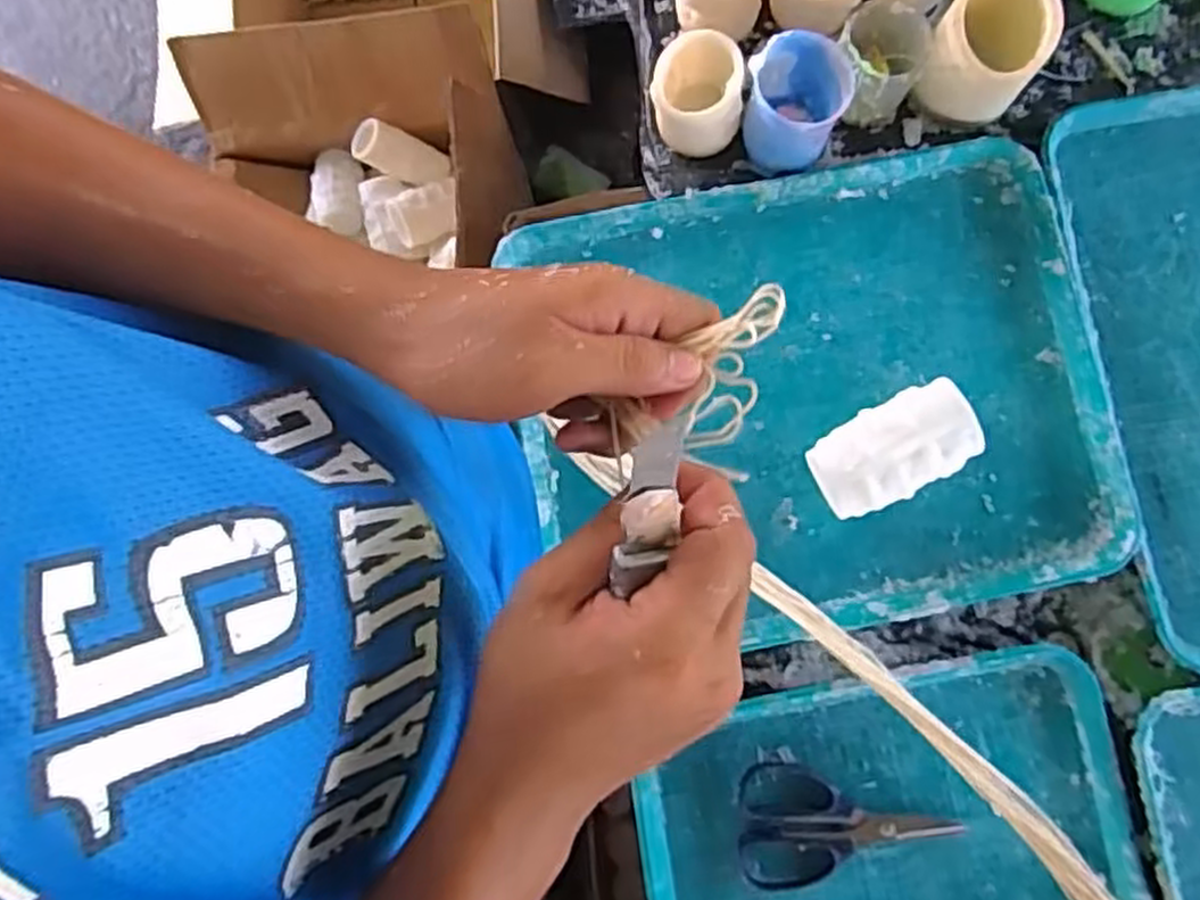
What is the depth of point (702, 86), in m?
0.636
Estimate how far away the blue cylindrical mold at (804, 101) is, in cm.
66.5
